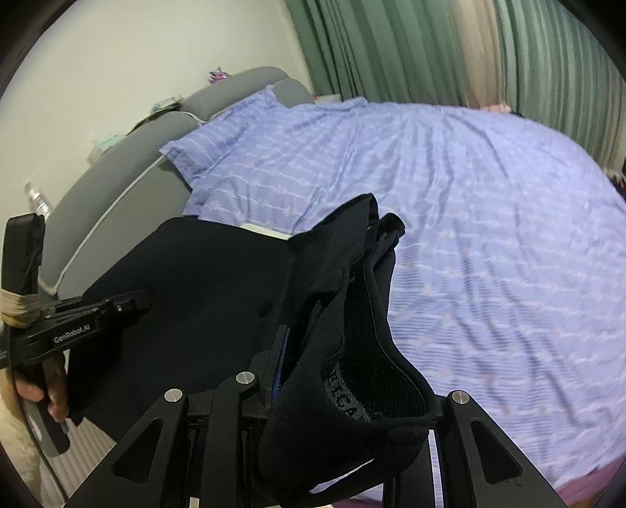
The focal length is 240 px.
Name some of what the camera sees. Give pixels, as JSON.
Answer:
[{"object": "pants", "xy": [352, 313]}]

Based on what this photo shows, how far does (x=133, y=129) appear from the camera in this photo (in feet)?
2.195

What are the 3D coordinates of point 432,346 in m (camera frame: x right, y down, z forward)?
(0.189, 0.127, 0.346)

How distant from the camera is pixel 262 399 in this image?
2.86 inches

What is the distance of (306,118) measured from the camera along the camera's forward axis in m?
0.815

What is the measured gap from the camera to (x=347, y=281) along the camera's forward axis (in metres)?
0.117

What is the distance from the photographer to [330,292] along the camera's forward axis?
0.117 meters

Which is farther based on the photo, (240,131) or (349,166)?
(240,131)

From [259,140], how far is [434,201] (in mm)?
587

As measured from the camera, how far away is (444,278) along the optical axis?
40.9 centimetres

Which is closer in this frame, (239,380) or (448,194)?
(239,380)

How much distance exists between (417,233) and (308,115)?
2.299 ft

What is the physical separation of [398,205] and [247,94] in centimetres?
101.0

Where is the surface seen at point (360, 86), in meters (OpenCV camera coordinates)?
(0.401, -1.647, 1.703)

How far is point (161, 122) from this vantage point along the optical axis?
69.7 cm

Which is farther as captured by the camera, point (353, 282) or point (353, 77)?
point (353, 77)

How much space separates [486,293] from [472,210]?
0.218 metres

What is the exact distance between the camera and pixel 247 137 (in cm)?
78.5
